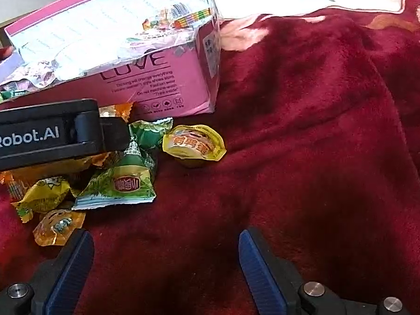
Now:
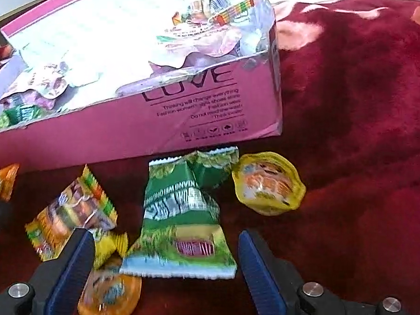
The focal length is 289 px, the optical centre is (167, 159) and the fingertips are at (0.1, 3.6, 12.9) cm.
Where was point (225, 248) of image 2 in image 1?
[148, 183]
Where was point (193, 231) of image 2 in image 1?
[126, 170]
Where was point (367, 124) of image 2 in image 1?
[290, 103]
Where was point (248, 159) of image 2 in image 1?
[181, 127]
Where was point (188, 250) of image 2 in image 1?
[121, 186]
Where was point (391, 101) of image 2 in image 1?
[313, 84]
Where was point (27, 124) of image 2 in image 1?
[15, 98]
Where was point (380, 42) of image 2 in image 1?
[316, 39]
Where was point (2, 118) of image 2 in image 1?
out of view
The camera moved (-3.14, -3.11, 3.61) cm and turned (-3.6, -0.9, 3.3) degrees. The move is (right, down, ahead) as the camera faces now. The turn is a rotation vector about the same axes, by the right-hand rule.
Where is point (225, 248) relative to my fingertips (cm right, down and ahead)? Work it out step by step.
In image 1: (148, 183)
Lens distortion: small
With the camera's turn undone = (148, 183) rotated by (3.6, 0.9, -3.3) degrees = (153, 166)
Parallax in y = 166 - 248 = -82 px
Pixels from centre = 166 - 159 = 7 px
Depth = (focal length * move down - pixels from centre * move ahead) / parallax = (289 * (-3.11) - 7 * 3.61) / (-82) = (-898.79 - 25.27) / (-82) = -924.06 / (-82) = 11.3 cm
Right of the camera ≈ 2.4 cm
Down from the camera ≈ 3.7 cm
Offset = (right, down, depth) - fingertips = (2.4, 3.7, 11.3) - (0.1, 3.6, 12.9) = (2.3, 0.1, -1.6) cm
Between the fingers? maybe
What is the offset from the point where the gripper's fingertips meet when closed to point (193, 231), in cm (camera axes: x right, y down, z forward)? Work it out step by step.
In image 1: (126, 170)
Lens distortion: small
With the camera's turn undone = (126, 170) rotated by (3.6, 0.9, -3.3) degrees = (131, 154)
Parallax in y = 154 - 231 = -77 px
Pixels from centre = 154 - 159 = -5 px
Depth = (focal length * move down - pixels from centre * move ahead) / parallax = (289 * (-3.11) - (-5) * 3.61) / (-77) = (-898.79 - (-18.05)) / (-77) = -880.74 / (-77) = 11.4 cm
Right of the camera = (x - centre x) * depth / focal length = (193 - 167) * 11.4 / 289 = 1.0 cm
Down from the camera = (y - centre y) * depth / focal length = (231 - 159) * 11.4 / 289 = 2.8 cm
Offset = (right, down, depth) - fingertips = (1.0, 2.8, 11.4) - (0.1, 3.6, 12.9) = (0.9, -0.8, -1.5) cm
Between the fingers? maybe
